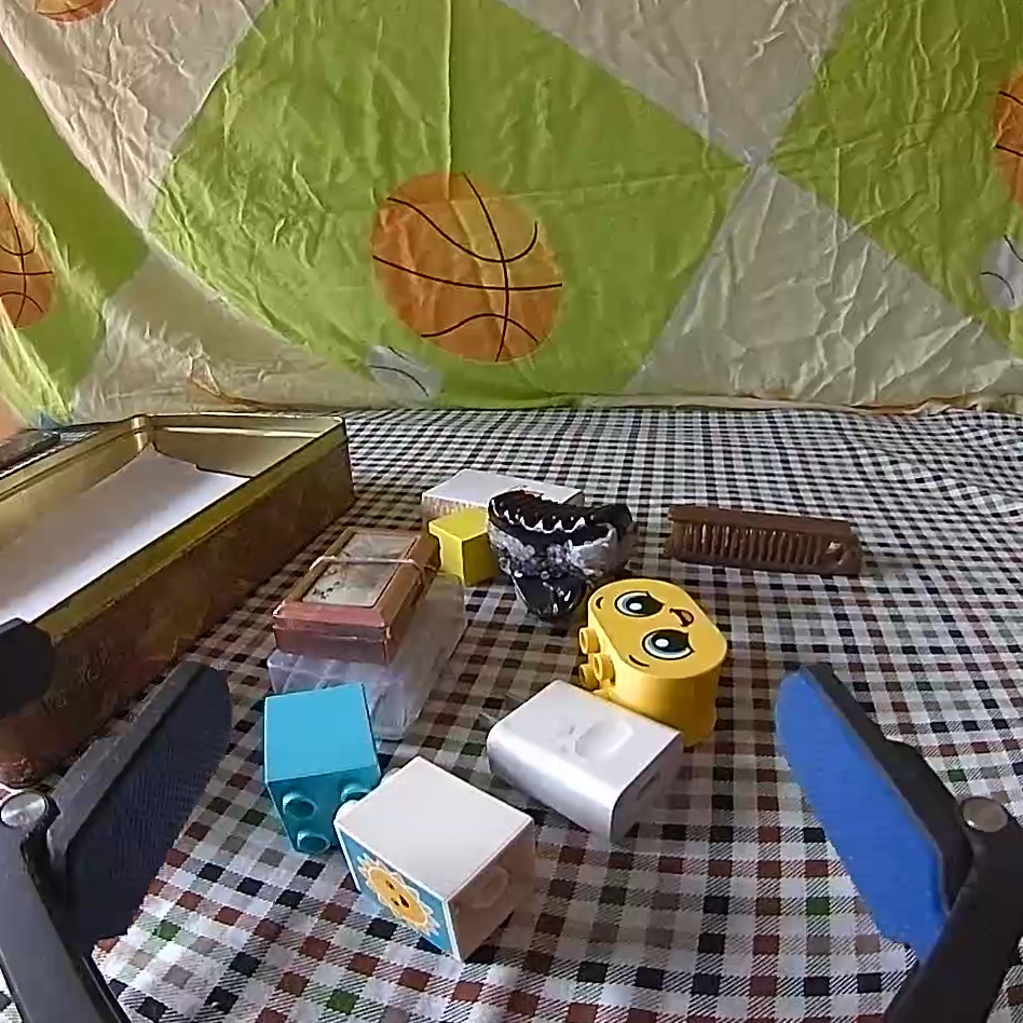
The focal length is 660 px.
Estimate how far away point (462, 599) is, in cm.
27.2
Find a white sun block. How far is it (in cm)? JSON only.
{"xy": [436, 853], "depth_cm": 13.0}
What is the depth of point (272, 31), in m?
0.447
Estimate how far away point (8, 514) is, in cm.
33.6
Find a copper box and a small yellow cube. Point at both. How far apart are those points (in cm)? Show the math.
Copper box: at (350, 594), depth ~ 21.8 cm
Small yellow cube: at (463, 545), depth ~ 29.8 cm
Difference across the image ~ 3.5 cm
Depth difference = 29.8 - 21.8 = 8.0 cm
Total distance = sqrt(difference across the image**2 + depth difference**2) = sqrt(3.5**2 + 8.0**2) = 8.7 cm
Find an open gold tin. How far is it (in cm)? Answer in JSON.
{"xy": [236, 437], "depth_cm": 43.4}
